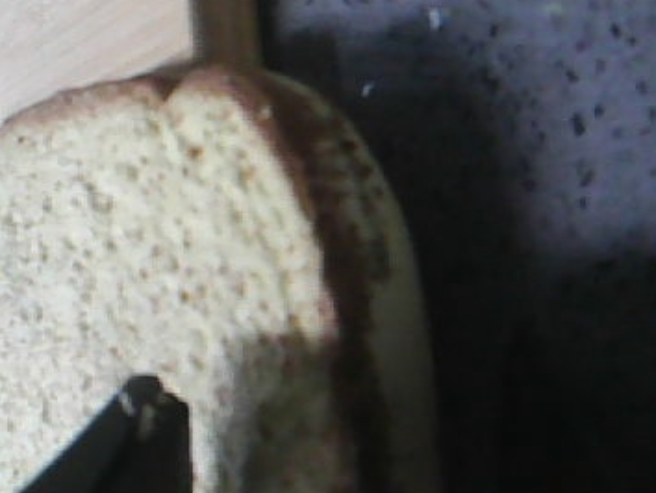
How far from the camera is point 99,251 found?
0.160 metres

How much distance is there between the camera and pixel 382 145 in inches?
6.11

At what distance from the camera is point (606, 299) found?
0.411 feet

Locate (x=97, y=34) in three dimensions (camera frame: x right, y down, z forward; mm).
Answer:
(-50, -46, 195)

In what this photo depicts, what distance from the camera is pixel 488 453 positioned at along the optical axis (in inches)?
5.61

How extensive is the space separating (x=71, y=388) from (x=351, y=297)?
7.5cm

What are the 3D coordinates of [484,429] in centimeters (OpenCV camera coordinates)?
(2.4, 2.8, 14.3)

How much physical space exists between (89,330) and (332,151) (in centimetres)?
6.5

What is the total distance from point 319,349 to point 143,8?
92mm

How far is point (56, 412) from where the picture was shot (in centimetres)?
17.5

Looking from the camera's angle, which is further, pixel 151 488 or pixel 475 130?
pixel 475 130

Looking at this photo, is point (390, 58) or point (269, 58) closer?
point (390, 58)

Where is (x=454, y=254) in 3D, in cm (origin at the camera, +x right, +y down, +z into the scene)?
(2.0, 0.1, 14.5)

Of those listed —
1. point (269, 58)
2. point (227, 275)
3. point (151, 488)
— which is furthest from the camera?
point (269, 58)

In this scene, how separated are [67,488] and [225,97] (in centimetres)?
6.2

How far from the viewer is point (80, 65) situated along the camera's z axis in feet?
0.663

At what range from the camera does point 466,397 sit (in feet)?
0.476

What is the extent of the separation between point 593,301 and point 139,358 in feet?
0.238

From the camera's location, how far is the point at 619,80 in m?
0.122

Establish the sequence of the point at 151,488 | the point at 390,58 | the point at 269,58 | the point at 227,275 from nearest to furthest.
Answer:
the point at 151,488 < the point at 227,275 < the point at 390,58 < the point at 269,58

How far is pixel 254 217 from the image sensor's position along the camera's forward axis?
12.7 cm

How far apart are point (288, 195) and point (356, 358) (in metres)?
0.023

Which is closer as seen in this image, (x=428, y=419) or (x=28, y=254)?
(x=428, y=419)
